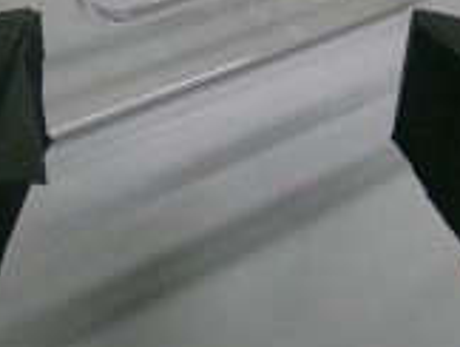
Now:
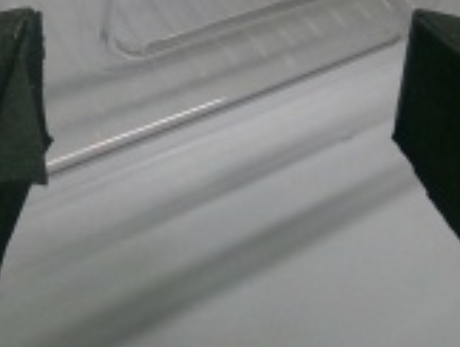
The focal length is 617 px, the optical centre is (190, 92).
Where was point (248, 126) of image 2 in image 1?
[246, 97]
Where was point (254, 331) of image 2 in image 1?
[250, 311]
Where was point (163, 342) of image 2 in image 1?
[154, 324]
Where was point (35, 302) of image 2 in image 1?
[19, 283]
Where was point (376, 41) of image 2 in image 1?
[381, 8]
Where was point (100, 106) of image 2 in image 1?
[90, 78]
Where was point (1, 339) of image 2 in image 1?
out of view
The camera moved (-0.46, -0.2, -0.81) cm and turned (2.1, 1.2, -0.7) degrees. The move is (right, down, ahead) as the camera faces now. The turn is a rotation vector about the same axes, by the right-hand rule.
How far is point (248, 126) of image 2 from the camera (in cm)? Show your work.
Same point in image 1: (246, 97)
Lens distortion: small
Corrected for the turn = (246, 97) rotated by (-2.1, -1.2, 0.7) degrees = (233, 120)
Disparity in x = 233 - 248 = -15 px
Pixels from centre = 233 - 190 = 43 px
Depth = (focal length × move right - pixels from centre × move ahead) / disparity = (617 × (-0.46) - 43 × (-0.81)) / (-15) = (-283.82 - (-34.83)) / (-15) = -248.99 / (-15) = 16.6 cm
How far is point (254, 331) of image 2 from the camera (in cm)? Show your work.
Same point in image 1: (250, 311)
Lens distortion: small
Corrected for the turn = (250, 311) rotated by (-2.1, -1.2, 0.7) degrees = (235, 337)
Disparity in x = 235 - 254 = -19 px
Pixels from centre = 235 - 190 = 45 px
Depth = (focal length × move right - pixels from centre × move ahead) / disparity = (617 × (-0.46) - 45 × (-0.81)) / (-19) = (-283.82 - (-36.45)) / (-19) = -247.37 / (-19) = 13.0 cm
